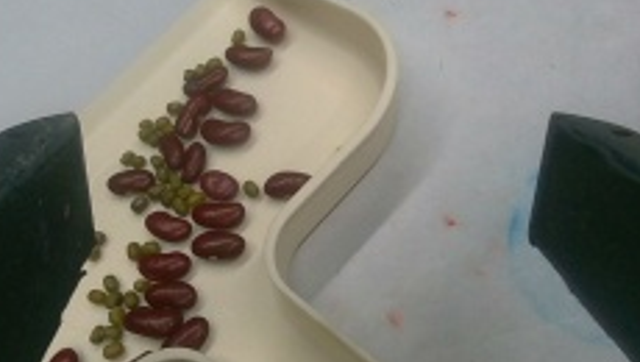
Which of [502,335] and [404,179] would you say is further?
[404,179]

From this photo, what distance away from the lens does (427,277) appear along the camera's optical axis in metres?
0.15

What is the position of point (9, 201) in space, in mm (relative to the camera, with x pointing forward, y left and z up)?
(75, 40, -3)

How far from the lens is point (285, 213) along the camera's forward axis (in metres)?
0.15

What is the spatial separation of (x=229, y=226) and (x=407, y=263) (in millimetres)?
51

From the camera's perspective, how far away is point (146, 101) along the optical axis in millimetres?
205

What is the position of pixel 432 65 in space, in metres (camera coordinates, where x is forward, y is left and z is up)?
(0.184, -0.033, 0.034)

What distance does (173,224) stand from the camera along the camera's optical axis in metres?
0.17

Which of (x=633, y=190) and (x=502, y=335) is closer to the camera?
(x=633, y=190)

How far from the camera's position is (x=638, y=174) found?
0.08m

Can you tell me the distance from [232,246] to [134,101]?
0.243 ft

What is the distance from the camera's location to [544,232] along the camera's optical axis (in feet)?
0.34

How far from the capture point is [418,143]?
0.17 m

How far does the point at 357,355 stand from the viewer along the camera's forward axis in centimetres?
14.0

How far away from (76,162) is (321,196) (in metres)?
0.07

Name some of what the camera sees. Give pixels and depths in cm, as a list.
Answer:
- beans [182,190]: 17.7 cm
- dustpan [268,321]: 15.3 cm

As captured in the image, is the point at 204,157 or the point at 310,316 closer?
the point at 310,316

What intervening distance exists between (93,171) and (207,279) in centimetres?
6.0
